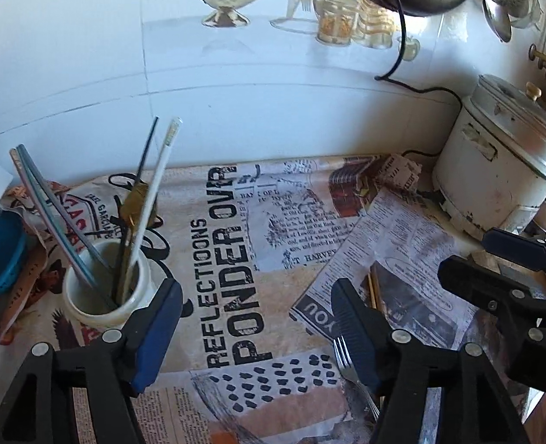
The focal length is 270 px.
1. Relative to the camera, is the spot at pixel (282, 149) farther off than the spot at pixel (211, 119)? (yes/no)
Yes.
2. Relative to the camera, is the spot at pixel (164, 90) farther off than the spot at pixel (400, 364)? (yes/no)
Yes.
3. Relative to the camera, is the spot at pixel (449, 212) farther off than the spot at pixel (70, 201)? (yes/no)
Yes.
